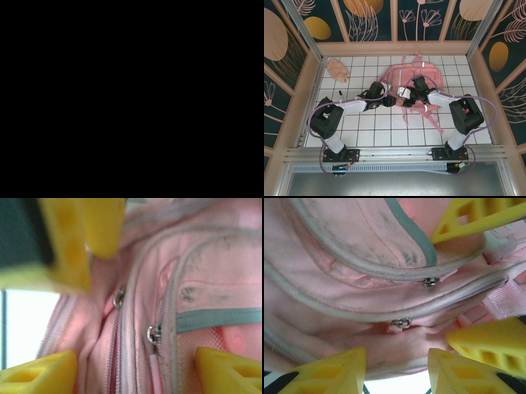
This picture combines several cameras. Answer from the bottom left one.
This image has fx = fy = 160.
Is it the case that the point at (108,253) is closer to the camera than the point at (34,312)?
A. Yes
B. No

A

Measure the grey reflective strip at (217,319) to the point at (63,359), straight line.
A. 2.2 cm
B. 4.5 cm
C. 9.2 cm

C

the point at (26,352) vs the grey reflective strip at (217,319), which is further away
A. the point at (26,352)
B. the grey reflective strip at (217,319)

A

please estimate depth for the point at (63,359)
A. 3.7 cm
B. 7.9 cm

B

How much farther into the scene does the point at (164,279) lie than the point at (99,214)?
A. 0.6 cm
B. 0.3 cm
C. 2.3 cm
D. 1.2 cm

C

